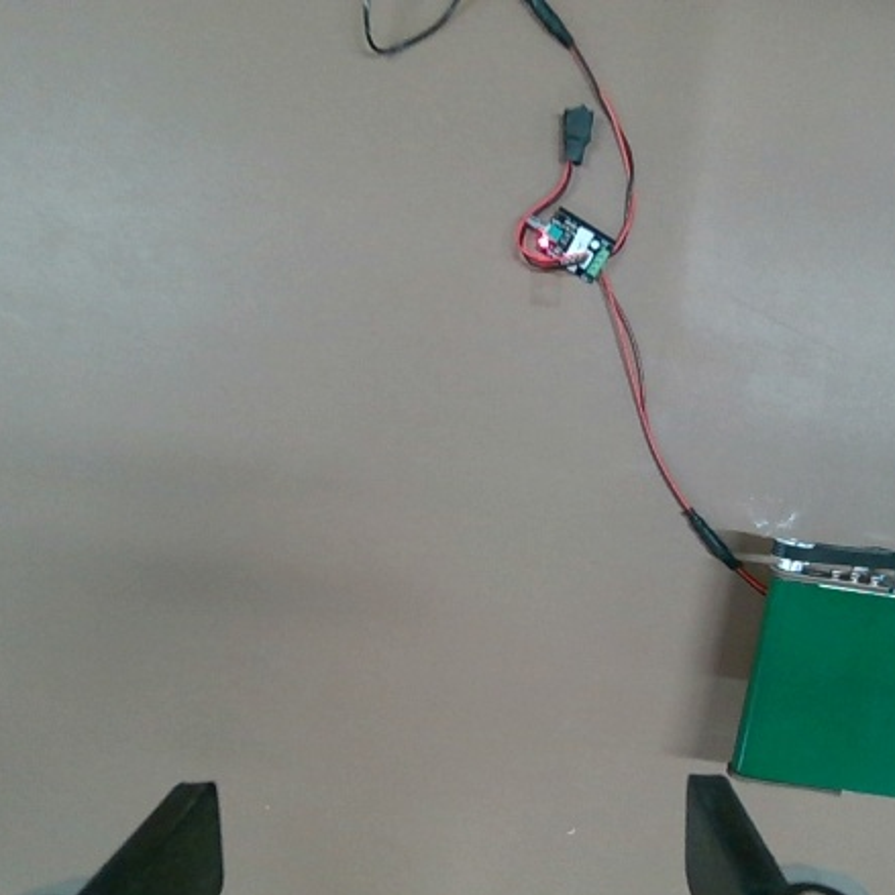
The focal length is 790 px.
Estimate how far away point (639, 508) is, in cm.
61.1
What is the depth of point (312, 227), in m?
0.578
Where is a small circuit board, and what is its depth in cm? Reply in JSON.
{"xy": [571, 239], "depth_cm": 57.1}
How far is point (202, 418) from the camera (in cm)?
59.7
